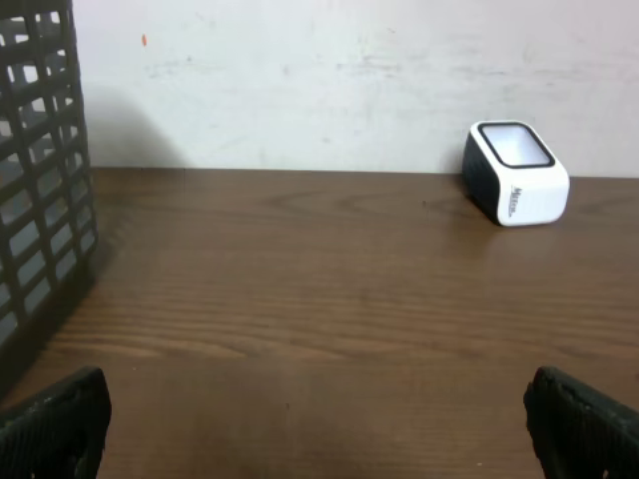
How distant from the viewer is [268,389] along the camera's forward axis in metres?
0.296

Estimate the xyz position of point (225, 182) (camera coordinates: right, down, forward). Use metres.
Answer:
(-0.125, -0.075, 0.572)

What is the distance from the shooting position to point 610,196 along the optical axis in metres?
0.564

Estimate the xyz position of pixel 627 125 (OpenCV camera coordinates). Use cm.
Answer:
(42.0, -15.5, 59.0)

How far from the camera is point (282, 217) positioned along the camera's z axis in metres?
0.494

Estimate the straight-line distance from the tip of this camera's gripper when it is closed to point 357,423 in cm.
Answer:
20.0

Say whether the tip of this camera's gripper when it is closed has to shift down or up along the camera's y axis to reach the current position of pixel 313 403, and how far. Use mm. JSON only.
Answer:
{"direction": "down", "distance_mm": 75}

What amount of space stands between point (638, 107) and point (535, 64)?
0.532ft

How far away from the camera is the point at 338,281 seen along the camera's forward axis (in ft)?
1.310

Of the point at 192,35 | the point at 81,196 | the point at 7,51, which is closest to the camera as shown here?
the point at 7,51

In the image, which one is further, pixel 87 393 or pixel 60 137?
pixel 60 137

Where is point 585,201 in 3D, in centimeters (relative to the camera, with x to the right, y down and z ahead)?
(33.8, -4.8, 55.1)

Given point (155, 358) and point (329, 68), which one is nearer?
point (155, 358)

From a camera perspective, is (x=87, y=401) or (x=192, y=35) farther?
(x=192, y=35)

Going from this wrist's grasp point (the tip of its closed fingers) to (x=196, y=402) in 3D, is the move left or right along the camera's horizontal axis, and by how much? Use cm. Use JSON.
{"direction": "left", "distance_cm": 8.0}

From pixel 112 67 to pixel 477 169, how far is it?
1.537 ft

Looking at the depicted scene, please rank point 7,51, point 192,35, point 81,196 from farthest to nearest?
point 192,35 → point 81,196 → point 7,51

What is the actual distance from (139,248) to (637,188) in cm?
64.1

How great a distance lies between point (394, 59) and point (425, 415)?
427 millimetres

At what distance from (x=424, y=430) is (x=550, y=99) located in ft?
1.598

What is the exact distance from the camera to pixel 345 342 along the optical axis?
334 mm

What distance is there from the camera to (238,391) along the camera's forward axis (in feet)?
0.960

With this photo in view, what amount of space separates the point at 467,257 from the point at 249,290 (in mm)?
220

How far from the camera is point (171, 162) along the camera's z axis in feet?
1.981

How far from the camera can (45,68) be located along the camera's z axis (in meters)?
0.284

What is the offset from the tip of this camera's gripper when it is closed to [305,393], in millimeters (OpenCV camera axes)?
(-8, 71, 198)

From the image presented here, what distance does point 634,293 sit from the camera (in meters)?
0.394
